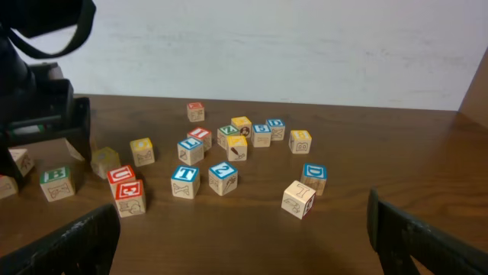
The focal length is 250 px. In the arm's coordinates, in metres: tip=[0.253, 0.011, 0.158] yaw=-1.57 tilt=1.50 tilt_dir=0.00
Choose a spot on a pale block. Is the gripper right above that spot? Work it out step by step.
Pale block: pixel (299, 195)
Going straight down, the gripper lands: below the image
Gap right in the image: about 0.073 m
Gap up in the image: about 0.166 m
Image right, in the arm's axes = (cos(yaw), sin(yaw)) = (cos(-1.57), sin(-1.57)) = (0.001, -1.000)
Image up, in the arm's axes = (-sin(yaw), cos(yaw)) = (1.000, 0.001)
Move = gap right * image right + gap up * image up = 0.073 * (0.001, -1.000) + 0.166 * (1.000, 0.001) = (0.166, -0.073) m
New position = tip + move = (0.253, 0.011) + (0.166, -0.073) = (0.419, -0.062) m
Length of the move = sqrt(0.166^2 + (-0.073)^2) = 0.181 m
Lined up (within 0.02 m)? 0.181 >= 0.02, so no
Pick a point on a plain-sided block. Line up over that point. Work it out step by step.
Plain-sided block: pixel (185, 179)
Going straight down, the gripper lands: below the image
Gap right in the image: about -0.070 m
Gap up in the image: about 0.185 m
Image right, in the arm's axes = (cos(yaw), sin(yaw)) = (cos(-1.57), sin(-1.57)) = (0.001, -1.000)
Image up, in the arm's axes = (-sin(yaw), cos(yaw)) = (1.000, 0.001)
Move = gap right * image right + gap up * image up = -0.070 * (0.001, -1.000) + 0.185 * (1.000, 0.001) = (0.185, 0.070) m
New position = tip + move = (0.253, 0.011) + (0.185, 0.070) = (0.438, 0.081) m
Length of the move = sqrt(0.185^2 + 0.070^2) = 0.198 m
Lined up before the move (within 0.02 m)? 0.198 >= 0.02, so no
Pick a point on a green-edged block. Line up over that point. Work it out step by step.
Green-edged block: pixel (58, 174)
Going straight down, the gripper lands: below the image
Gap right in the image: about -0.232 m
Gap up in the image: about 0.184 m
Image right, in the arm's axes = (cos(yaw), sin(yaw)) = (cos(-1.57), sin(-1.57)) = (0.001, -1.000)
Image up, in the arm's axes = (-sin(yaw), cos(yaw)) = (1.000, 0.001)
Move = gap right * image right + gap up * image up = -0.232 * (0.001, -1.000) + 0.184 * (1.000, 0.001) = (0.184, 0.232) m
New position = tip + move = (0.253, 0.011) + (0.184, 0.232) = (0.437, 0.243) m
Length of the move = sqrt(0.184^2 + 0.232^2) = 0.296 m
Lined up before the move (within 0.02 m)? 0.296 >= 0.02, so no
